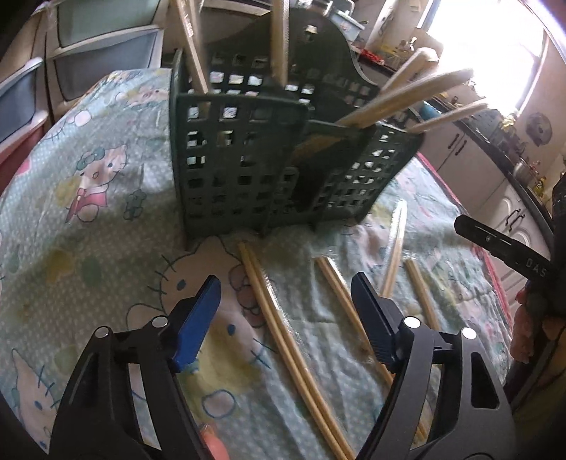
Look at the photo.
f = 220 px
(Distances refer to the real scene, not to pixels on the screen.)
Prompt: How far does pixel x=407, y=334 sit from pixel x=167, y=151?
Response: 9.5 in.

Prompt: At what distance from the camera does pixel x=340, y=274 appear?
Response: 6.4 in.

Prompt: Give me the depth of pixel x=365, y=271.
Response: 6.9 in.

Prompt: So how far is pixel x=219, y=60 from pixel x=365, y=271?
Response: 7.8 in.

